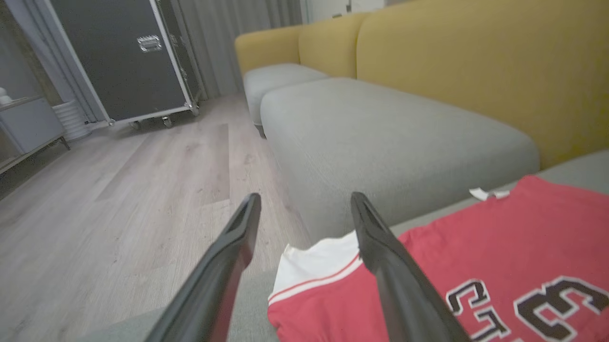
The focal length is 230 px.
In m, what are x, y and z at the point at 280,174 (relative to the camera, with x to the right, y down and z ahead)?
(-0.119, -0.036, 1.198)

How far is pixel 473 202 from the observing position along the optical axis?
1.194 ft

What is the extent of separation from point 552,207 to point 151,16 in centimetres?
243.6

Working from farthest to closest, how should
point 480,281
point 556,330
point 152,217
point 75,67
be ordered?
point 75,67 → point 152,217 → point 480,281 → point 556,330

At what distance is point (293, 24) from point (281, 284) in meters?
3.45

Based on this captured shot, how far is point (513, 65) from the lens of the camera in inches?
23.38

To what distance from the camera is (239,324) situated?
0.23 m

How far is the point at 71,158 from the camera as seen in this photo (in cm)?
181.3

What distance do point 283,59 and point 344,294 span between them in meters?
2.51

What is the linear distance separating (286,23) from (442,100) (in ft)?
9.24

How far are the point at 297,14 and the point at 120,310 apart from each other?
342.9cm

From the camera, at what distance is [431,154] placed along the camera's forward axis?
0.50 metres

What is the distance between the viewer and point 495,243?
26.5 centimetres

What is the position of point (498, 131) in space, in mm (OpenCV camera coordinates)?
(485, -126, 564)

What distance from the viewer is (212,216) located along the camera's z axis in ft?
3.20

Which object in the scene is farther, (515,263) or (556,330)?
(515,263)

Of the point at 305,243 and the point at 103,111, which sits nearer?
the point at 305,243

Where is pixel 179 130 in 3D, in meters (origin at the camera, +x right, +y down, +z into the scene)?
(-1.090, -0.446, 2.023)

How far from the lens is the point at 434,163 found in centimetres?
48.3

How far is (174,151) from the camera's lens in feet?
5.37

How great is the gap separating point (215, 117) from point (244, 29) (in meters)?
1.39

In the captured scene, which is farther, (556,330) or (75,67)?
(75,67)

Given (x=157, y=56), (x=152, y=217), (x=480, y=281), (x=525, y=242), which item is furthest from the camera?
(x=157, y=56)
